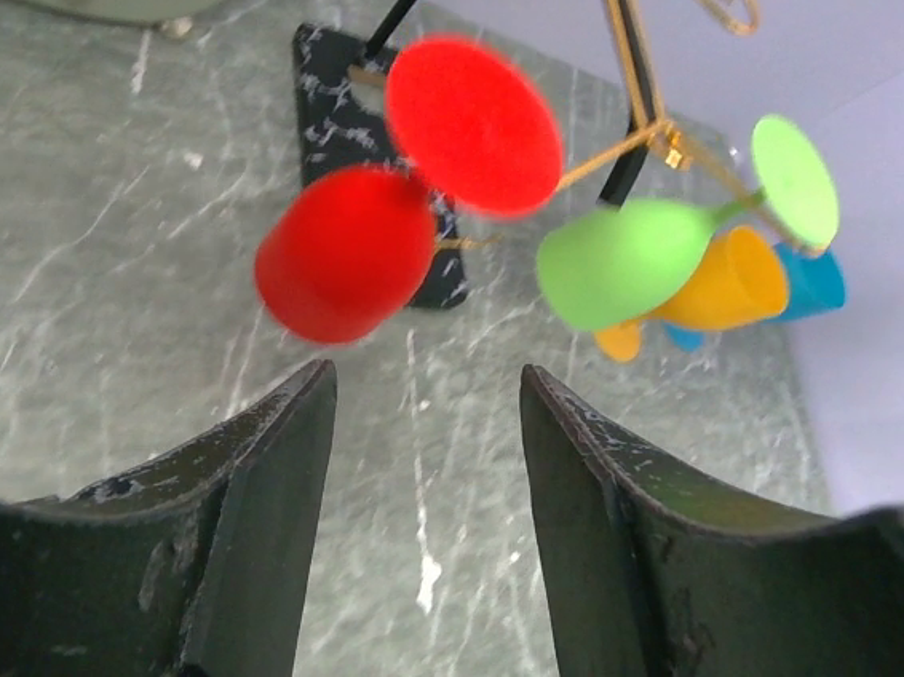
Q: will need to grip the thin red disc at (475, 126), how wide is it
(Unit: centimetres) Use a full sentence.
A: The estimated width of the thin red disc at (475, 126) is 7 cm.
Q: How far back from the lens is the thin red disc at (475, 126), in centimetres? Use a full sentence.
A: The estimated depth of the thin red disc at (475, 126) from the camera is 23 cm.
